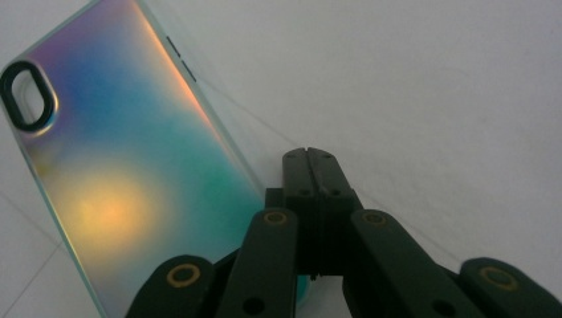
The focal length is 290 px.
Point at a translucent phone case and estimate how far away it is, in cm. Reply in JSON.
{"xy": [143, 176], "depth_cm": 10.0}
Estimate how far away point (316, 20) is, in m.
0.12
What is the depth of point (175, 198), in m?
0.11
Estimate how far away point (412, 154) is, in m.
0.11
